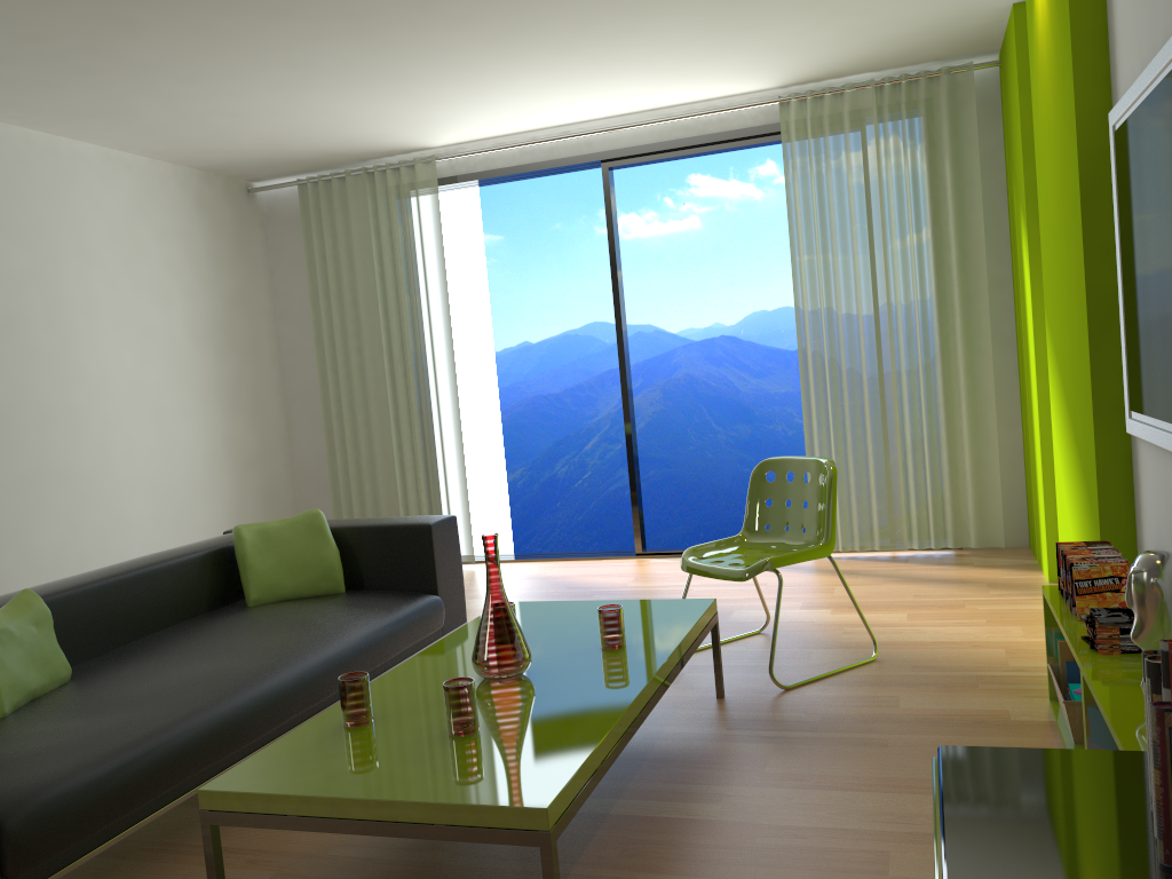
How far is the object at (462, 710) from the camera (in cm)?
239.7
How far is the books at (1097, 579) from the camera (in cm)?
287.7
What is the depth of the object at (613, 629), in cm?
301.8
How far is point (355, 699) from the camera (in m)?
2.49
